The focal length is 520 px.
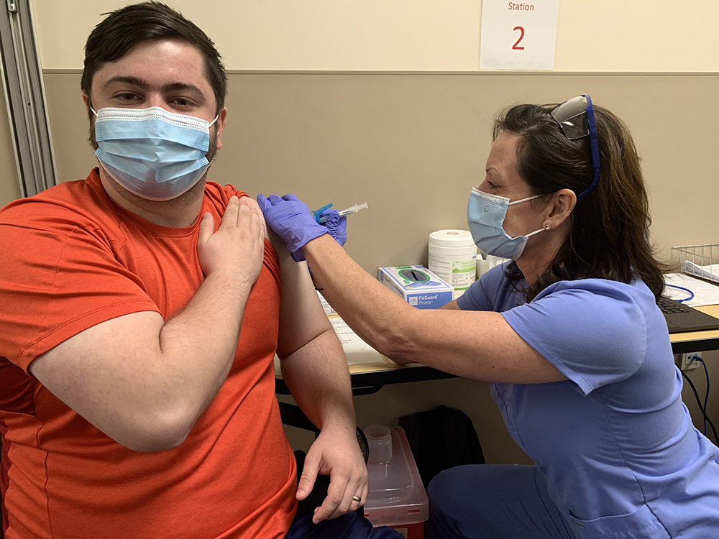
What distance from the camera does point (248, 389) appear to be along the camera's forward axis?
1092mm

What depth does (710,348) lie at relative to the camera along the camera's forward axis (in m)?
1.55

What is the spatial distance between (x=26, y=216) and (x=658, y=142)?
7.56ft

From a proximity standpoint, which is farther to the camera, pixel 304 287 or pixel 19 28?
pixel 19 28

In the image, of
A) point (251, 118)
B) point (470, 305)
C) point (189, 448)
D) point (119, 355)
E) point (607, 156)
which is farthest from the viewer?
point (251, 118)

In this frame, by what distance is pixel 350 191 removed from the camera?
2020 millimetres

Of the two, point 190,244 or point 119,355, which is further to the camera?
point 190,244

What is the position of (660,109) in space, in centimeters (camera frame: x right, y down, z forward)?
(126, -67, 215)

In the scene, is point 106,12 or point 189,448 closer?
point 189,448

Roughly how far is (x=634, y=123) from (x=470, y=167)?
2.39ft

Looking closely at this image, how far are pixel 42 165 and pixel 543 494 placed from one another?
191 centimetres

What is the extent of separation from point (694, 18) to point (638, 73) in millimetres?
310

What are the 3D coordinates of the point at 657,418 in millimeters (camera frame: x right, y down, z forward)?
(645, 323, 1115)

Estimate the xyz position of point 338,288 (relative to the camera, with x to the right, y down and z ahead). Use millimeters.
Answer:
(-48, 43, 1168)

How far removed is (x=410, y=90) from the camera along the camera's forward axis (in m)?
1.95

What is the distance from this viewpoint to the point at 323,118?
6.32 feet

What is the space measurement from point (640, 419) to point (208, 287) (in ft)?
3.07

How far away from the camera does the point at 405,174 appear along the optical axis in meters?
2.04

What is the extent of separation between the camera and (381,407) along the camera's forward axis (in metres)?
2.26

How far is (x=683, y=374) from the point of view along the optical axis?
2.41 meters

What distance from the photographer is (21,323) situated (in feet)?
2.47

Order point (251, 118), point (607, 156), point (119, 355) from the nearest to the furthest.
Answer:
point (119, 355) → point (607, 156) → point (251, 118)

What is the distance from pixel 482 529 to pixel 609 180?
3.38ft
